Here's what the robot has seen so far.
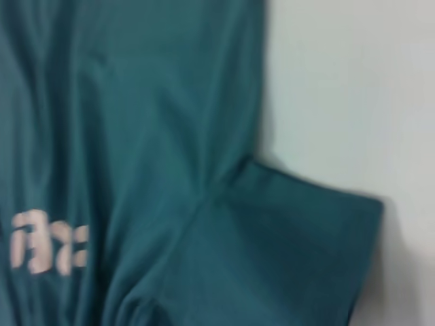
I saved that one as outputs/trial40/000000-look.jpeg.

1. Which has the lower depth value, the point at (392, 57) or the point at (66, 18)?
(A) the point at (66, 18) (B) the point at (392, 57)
B
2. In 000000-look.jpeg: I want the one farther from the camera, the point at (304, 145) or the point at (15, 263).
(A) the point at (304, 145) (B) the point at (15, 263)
B
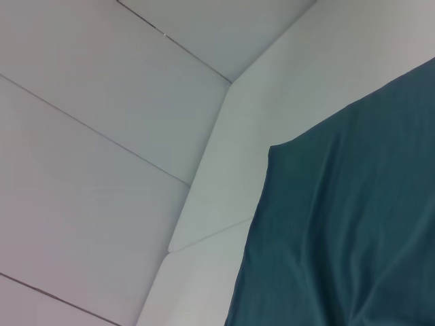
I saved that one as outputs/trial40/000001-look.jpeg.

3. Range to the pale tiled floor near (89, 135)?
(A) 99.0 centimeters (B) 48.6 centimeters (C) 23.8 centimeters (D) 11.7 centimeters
A
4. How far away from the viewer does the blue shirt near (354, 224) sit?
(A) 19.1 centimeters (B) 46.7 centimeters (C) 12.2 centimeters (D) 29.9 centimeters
B
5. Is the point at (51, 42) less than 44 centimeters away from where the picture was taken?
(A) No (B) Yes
A
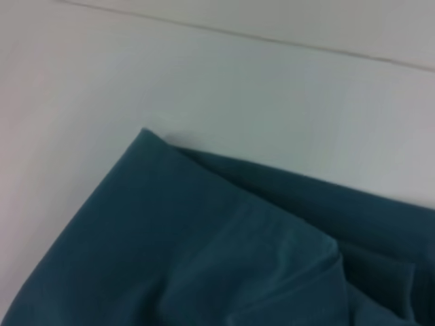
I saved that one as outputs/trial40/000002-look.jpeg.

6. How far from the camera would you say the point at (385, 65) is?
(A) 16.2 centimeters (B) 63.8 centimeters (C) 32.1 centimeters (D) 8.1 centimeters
C
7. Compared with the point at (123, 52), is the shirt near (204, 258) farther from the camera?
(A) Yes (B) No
B
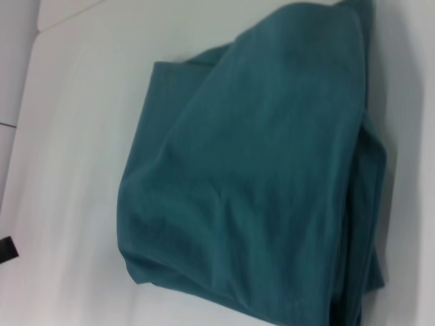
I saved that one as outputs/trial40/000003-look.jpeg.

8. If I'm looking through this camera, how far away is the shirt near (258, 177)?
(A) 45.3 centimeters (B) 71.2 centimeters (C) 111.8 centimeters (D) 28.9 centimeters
D
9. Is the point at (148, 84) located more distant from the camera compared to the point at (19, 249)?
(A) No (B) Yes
A
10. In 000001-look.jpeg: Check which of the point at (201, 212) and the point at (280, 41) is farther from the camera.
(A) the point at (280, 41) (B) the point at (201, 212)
A
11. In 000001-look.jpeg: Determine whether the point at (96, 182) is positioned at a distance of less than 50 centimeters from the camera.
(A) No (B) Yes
A
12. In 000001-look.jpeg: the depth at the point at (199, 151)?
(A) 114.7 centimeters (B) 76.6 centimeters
A
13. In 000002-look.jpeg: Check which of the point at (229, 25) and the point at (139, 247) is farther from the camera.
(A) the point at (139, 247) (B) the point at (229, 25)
B
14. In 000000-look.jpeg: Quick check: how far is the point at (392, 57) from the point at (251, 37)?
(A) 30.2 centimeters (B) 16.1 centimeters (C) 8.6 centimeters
C
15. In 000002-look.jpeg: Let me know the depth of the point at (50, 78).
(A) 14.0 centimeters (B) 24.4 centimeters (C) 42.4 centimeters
C
